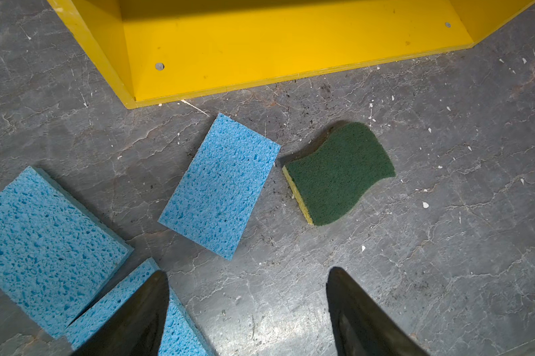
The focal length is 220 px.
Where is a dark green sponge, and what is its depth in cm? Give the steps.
Pixel: (340, 173)
Edges: (315, 138), (357, 202)
Span in pixels = √((357 − 315)² + (202 − 138)²) = 77 px
Actual span ≈ 8.2 cm
Depth = focal length × actual span / span in pixels = 220 × 8.2 / 77 = 23.4 cm
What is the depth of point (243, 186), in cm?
22.5
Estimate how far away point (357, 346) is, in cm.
7.8
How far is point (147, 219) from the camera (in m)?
0.220
